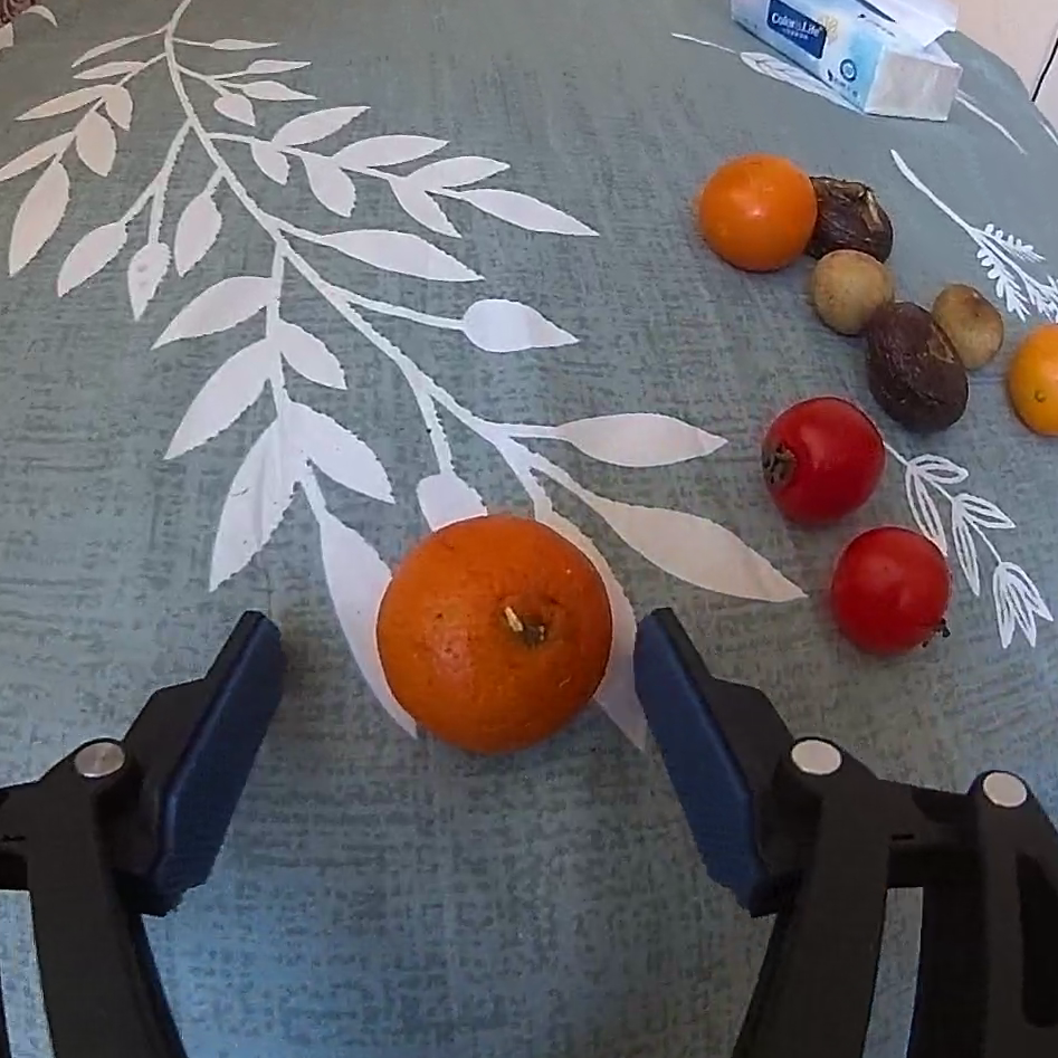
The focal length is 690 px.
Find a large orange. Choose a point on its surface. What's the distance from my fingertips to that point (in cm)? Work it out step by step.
Where the fingertips would meet: at (455, 624), depth ≈ 13.1 cm
Large orange: at (495, 631), depth ≈ 9.7 cm
Forward = object depth − fingertip depth = 9.7 − 13.1 = -3.4 cm
Right of the fingertips ≈ 0.6 cm
Down from the fingertips ≈ -0.8 cm
Distance = √(forward² + right² + down²) = √((-3.4)² + 0.6² + (-0.8)²) = 3.5 cm
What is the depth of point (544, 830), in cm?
10.4
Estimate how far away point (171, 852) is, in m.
0.064
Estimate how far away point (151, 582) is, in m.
0.125
